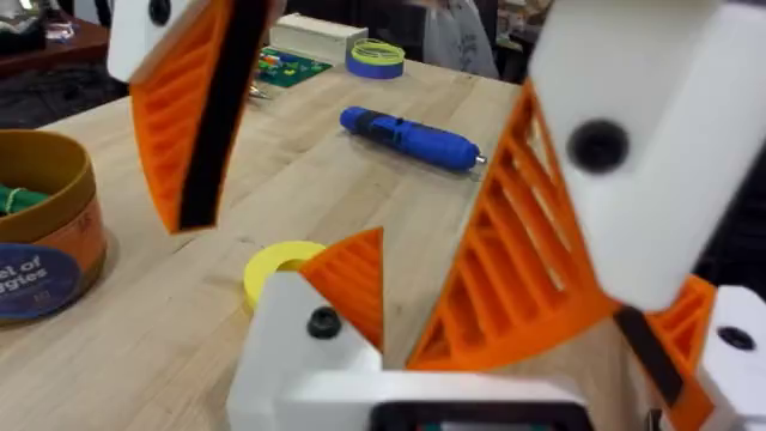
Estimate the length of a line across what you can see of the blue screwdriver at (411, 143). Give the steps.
Actual size ≈ 4.5 cm
Opposite edges: (408, 155), (418, 123)
Apparent size = √((418 − 408)² + (155 − 123)²) = 34 px
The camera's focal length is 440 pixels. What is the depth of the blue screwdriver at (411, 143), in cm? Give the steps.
Distance = focal length × actual size / apparent size = 440 × 4.5 / 34 = 58.2 cm
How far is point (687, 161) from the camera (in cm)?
9.2
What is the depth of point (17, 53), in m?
1.04
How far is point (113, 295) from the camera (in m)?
0.36
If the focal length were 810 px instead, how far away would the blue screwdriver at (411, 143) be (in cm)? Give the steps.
Distance = focal length × actual size / apparent size = 810 × 4.5 / 34 = 107.2 cm
